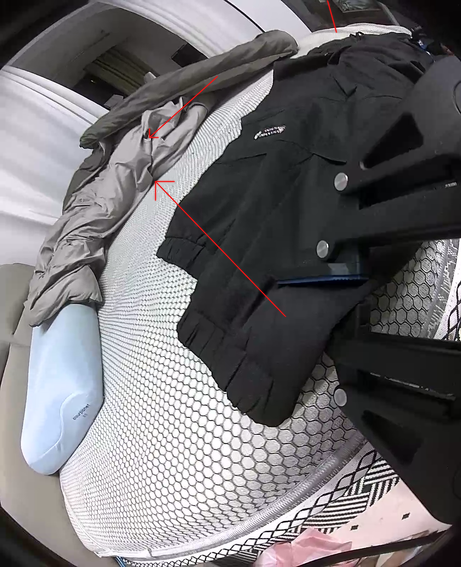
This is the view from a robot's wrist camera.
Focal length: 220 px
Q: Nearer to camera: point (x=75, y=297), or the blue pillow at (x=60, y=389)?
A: The blue pillow at (x=60, y=389).
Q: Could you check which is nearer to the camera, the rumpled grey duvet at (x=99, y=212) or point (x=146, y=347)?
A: Point (x=146, y=347), by the look of it.
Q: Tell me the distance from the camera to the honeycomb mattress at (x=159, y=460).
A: It's 17.6 cm away.
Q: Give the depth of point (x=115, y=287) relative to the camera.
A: About 47.7 cm.
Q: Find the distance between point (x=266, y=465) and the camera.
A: 11.9 cm or so.
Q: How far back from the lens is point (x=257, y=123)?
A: Approximately 33.0 cm.
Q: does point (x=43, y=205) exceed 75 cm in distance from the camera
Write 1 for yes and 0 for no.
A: 1
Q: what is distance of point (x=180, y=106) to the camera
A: Depth: 57.0 cm.
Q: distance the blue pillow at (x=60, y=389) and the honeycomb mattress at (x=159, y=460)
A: About 24.8 cm apart.
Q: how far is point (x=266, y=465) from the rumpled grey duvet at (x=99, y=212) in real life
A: Looks like 78.0 cm.
